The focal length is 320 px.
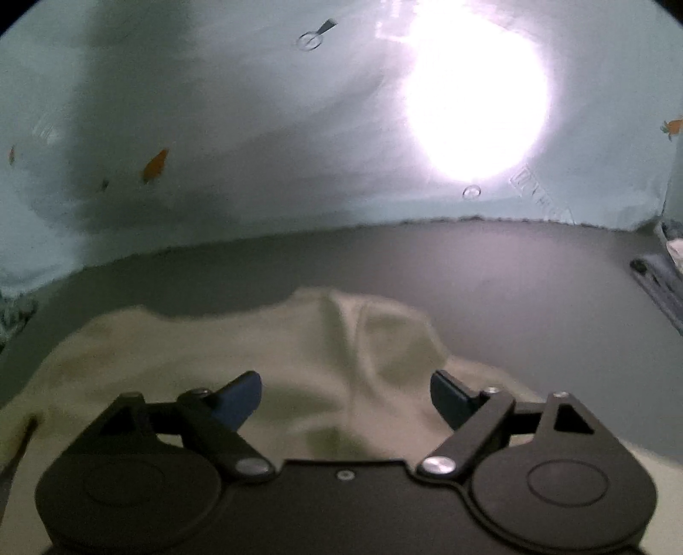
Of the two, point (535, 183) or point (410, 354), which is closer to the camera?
point (410, 354)

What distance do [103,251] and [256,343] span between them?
44.7 cm

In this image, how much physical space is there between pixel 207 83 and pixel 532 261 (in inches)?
18.07

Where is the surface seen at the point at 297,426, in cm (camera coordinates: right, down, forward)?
(-3.5, 8.7, 19.9)

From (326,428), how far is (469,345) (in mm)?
131

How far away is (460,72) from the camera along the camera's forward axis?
0.991 feet

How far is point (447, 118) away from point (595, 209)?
0.302m

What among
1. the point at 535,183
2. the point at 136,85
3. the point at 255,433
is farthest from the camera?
the point at 535,183

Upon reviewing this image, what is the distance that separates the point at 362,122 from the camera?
0.352 metres

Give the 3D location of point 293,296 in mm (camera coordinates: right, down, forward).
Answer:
(-58, 0, 324)

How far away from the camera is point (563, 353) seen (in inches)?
8.53

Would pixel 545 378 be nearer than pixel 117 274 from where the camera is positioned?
Yes

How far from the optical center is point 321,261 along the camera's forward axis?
38.1 centimetres

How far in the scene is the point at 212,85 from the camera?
12.18 inches

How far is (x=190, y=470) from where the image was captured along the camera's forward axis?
1.96 inches

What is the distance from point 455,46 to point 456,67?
2.8 centimetres

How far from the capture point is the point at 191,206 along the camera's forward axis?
42.2 cm

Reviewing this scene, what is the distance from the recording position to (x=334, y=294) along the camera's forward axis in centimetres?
29.8

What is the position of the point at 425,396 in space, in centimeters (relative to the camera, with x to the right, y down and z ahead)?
(5.3, 7.0, 20.8)

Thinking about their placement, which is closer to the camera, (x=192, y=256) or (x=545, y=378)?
(x=545, y=378)

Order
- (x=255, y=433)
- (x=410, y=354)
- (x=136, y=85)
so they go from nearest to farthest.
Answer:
(x=255, y=433), (x=410, y=354), (x=136, y=85)

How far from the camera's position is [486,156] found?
14.86 inches

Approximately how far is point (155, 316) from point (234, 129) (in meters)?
0.251
